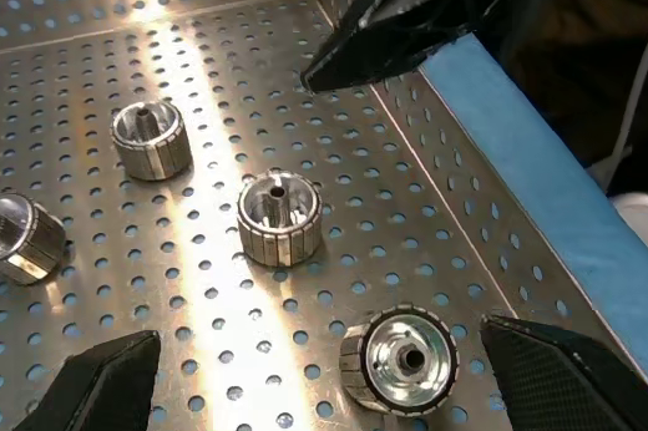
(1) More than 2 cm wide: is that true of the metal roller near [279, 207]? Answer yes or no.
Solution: yes
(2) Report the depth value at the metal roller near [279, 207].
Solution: 19.6 cm.
